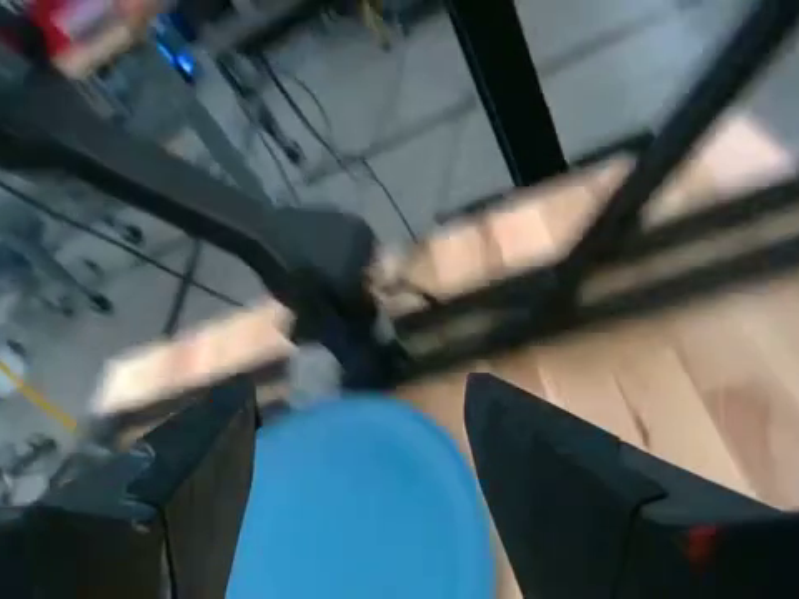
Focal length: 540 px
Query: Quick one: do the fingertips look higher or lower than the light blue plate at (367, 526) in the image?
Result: higher
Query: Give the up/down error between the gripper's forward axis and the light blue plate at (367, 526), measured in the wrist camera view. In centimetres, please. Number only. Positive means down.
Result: +22.6
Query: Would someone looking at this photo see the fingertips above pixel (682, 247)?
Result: no
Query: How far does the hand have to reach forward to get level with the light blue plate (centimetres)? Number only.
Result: 21.3
